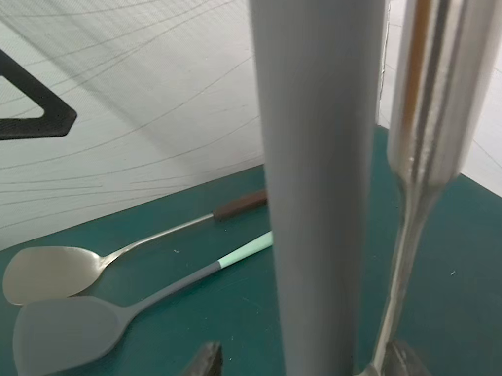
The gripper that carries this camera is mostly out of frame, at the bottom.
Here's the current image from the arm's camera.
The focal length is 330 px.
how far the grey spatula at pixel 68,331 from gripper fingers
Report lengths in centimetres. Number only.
36.4

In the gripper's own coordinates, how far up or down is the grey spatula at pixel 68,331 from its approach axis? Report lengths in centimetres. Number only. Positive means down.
20.7

